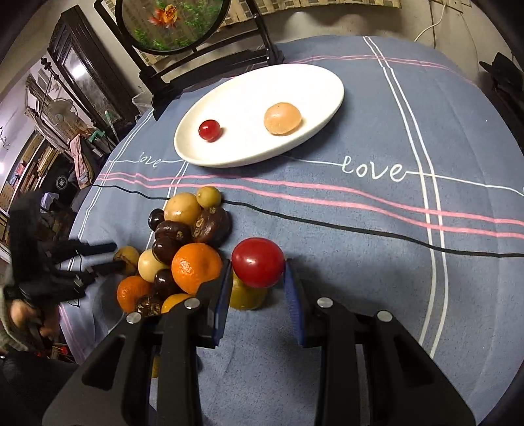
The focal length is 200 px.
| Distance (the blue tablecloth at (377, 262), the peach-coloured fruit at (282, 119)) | 17.7 cm |
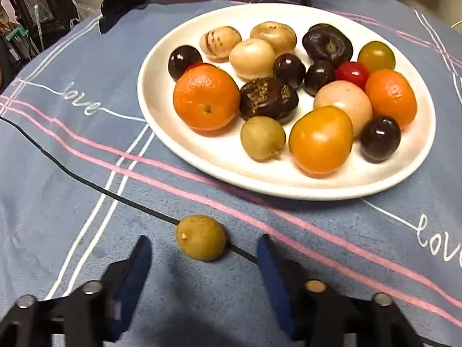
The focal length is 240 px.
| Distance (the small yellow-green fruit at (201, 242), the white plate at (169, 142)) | 6.0 cm |
